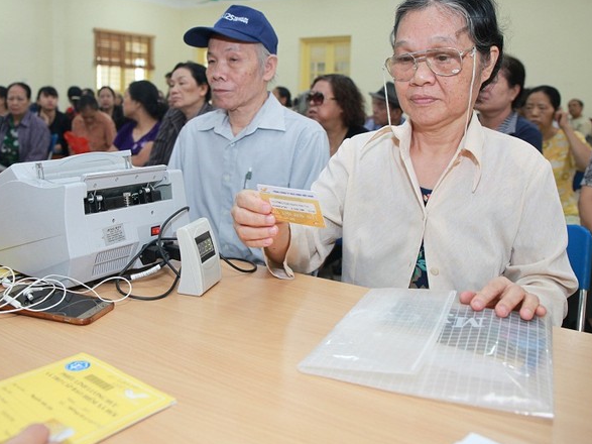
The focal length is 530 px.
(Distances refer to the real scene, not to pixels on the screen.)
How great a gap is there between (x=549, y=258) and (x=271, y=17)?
32.5ft

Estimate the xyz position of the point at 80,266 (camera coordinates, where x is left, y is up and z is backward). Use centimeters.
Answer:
(45, -9, -109)

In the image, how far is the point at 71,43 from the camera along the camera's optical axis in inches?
364

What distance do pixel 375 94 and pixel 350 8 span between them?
5111 mm

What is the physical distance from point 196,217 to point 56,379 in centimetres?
145

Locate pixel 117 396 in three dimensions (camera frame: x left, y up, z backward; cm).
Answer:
(24, -24, -71)

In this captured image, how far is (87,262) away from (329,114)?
2.58 metres

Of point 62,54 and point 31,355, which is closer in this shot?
point 31,355

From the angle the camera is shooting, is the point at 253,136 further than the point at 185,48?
No

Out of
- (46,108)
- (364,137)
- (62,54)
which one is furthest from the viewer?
(62,54)

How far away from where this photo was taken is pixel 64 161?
46.4 inches

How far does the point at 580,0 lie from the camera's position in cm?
784

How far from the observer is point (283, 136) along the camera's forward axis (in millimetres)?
2029

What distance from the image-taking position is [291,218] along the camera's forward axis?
109cm

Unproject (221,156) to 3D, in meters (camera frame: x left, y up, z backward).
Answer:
(0.29, 0.26, -2.07)

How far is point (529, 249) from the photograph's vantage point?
4.22 ft

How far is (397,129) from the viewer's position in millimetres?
1411

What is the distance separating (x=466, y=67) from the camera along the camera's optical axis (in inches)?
50.5

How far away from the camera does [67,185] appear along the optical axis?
105cm

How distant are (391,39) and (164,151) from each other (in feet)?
7.33

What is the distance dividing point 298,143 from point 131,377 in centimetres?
139

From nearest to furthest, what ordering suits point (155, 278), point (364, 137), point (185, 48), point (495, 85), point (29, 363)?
point (29, 363)
point (155, 278)
point (364, 137)
point (495, 85)
point (185, 48)

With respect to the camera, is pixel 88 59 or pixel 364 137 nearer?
pixel 364 137
